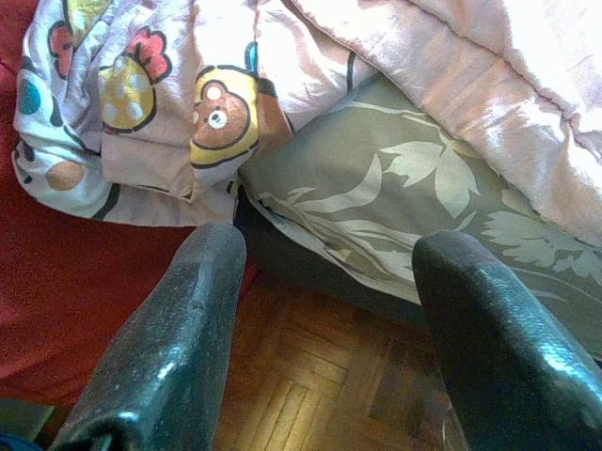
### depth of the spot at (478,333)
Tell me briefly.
6.9 cm.

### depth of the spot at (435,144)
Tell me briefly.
27.9 cm.

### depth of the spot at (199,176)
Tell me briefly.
29.1 cm.

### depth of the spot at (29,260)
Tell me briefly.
39.4 cm.

